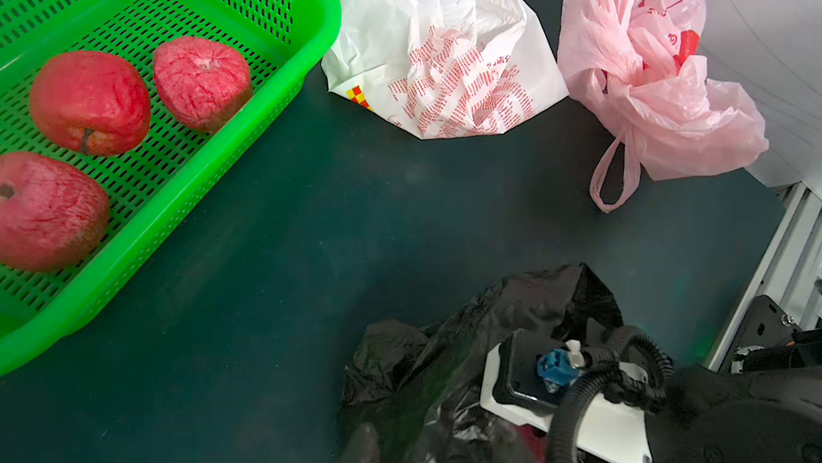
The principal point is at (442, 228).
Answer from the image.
**What is the vector from the point where the gripper's fingertips close together to the red apple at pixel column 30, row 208? Camera axes: x right, y down, z forward. Unit: inches.**
(-10.1, -2.3, 6.3)

